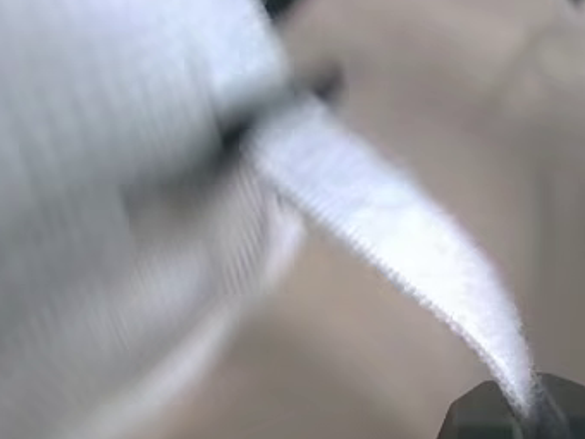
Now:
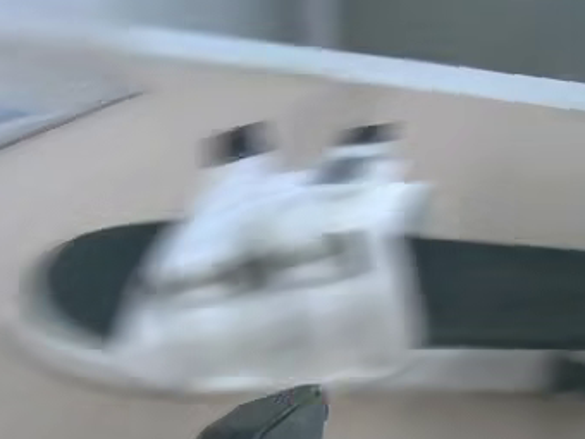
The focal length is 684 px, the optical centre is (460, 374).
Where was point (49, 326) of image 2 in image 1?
out of view
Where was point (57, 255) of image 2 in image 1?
out of view
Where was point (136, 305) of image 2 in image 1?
out of view
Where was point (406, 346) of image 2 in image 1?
out of view
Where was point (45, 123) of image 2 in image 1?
out of view
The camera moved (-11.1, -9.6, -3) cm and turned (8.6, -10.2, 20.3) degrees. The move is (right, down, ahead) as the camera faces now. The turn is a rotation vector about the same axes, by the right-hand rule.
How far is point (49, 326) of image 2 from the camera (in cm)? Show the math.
In image 1: out of view, so can't triangulate
Estimated depth ≈ 25.5 cm
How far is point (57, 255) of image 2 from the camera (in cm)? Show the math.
In image 1: out of view, so can't triangulate
Estimated depth ≈ 28.6 cm
